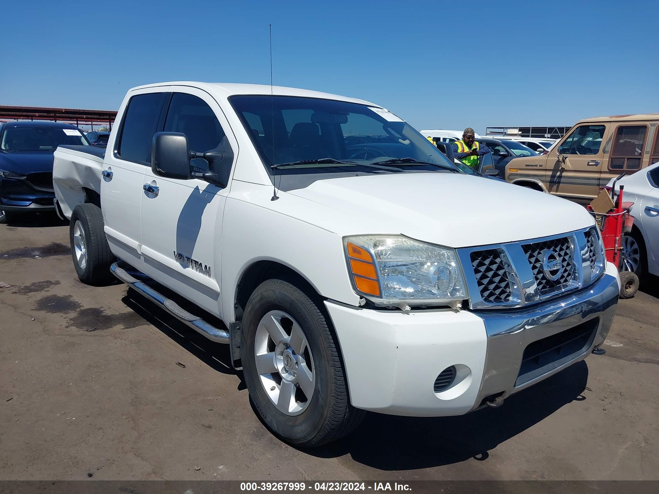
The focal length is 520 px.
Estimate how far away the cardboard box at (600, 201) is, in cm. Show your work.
Endpoints: (592, 209), (610, 195)
Actual size ≈ 23.6 cm
Apparent size = √((610 - 592)² + (209 - 195)²) = 23 px
Depth = focal length · actual size / apparent size = 520 · 23.6 / 23 = 533.6 cm
